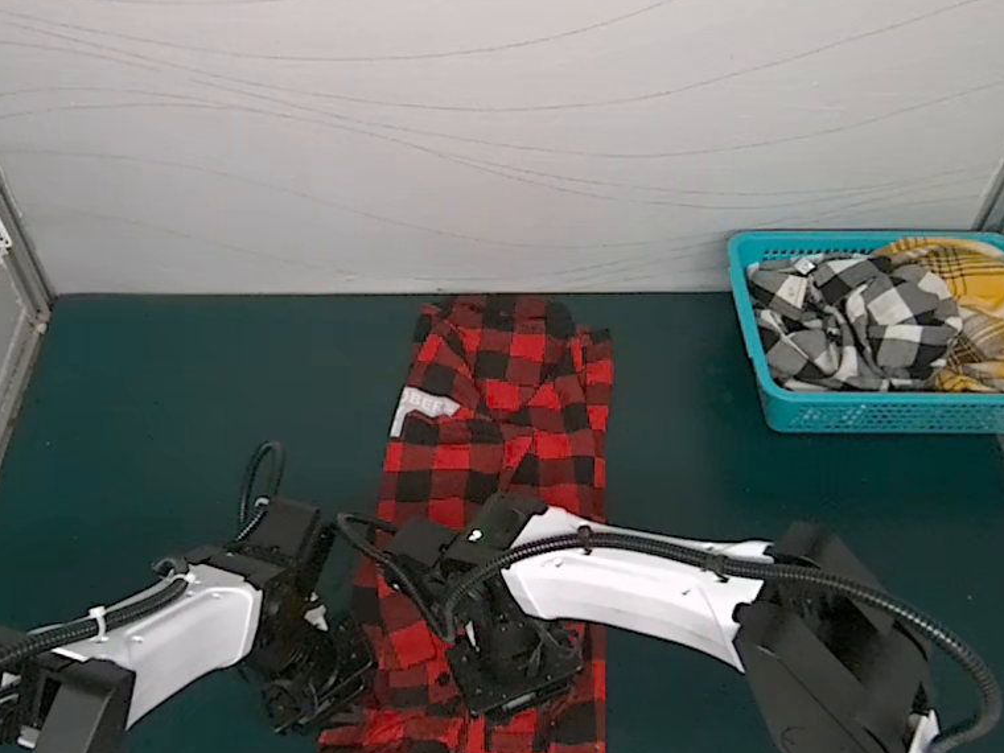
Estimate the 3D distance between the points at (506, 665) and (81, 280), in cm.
82.0
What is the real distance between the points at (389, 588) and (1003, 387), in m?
0.71
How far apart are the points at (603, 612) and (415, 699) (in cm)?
34.8
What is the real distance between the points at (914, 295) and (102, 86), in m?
0.92
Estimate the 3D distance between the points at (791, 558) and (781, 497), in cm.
56.1
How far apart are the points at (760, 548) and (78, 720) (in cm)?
37.6
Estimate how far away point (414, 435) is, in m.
1.09
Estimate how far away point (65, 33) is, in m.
1.00
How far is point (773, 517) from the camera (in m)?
1.07
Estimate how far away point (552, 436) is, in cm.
107.1
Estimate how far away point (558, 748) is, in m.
0.87
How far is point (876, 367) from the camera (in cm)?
107.8
